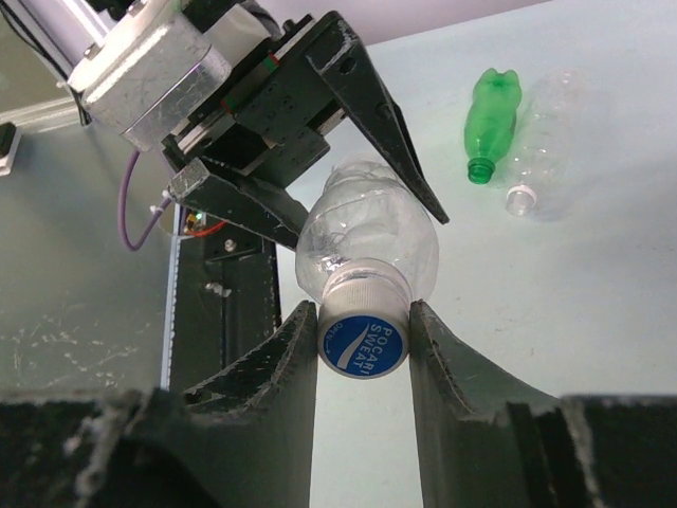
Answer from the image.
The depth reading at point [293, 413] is 3.9 inches.
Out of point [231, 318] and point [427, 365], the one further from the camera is point [231, 318].
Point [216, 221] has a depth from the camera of 23.3 inches.
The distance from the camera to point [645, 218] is 18.7 inches.
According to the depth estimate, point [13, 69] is 31.3 inches from the camera.
